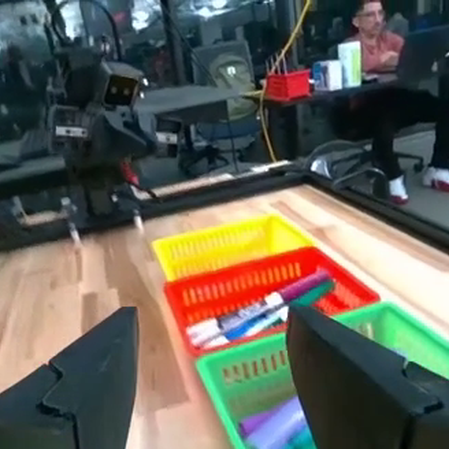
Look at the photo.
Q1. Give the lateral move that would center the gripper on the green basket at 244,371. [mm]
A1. 38 to the right

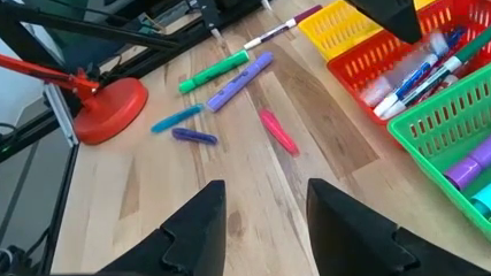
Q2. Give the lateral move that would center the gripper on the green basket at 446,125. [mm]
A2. 161 to the right

